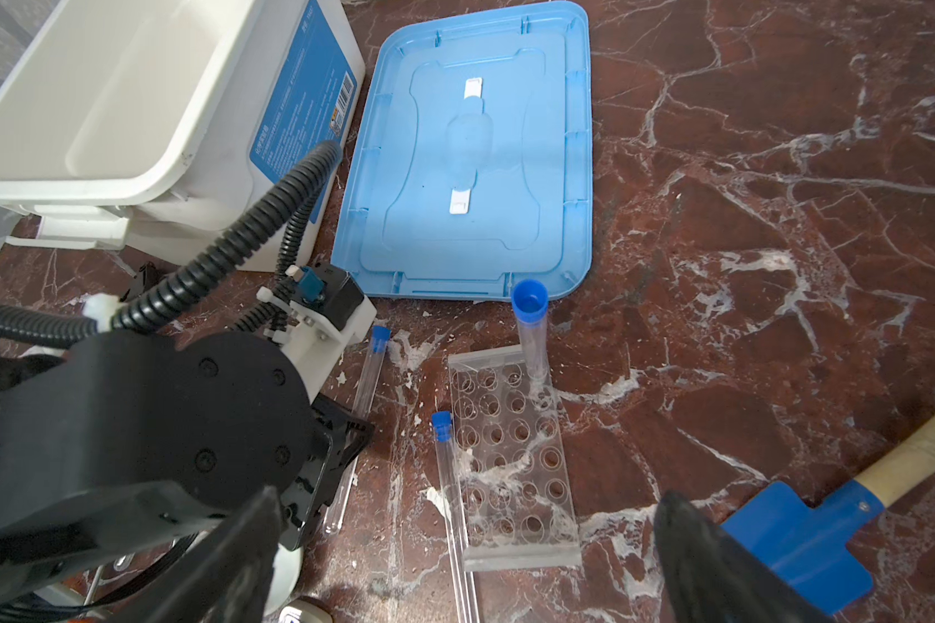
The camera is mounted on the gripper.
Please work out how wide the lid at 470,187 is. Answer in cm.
24.9 centimeters

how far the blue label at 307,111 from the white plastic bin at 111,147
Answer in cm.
20.6 centimeters

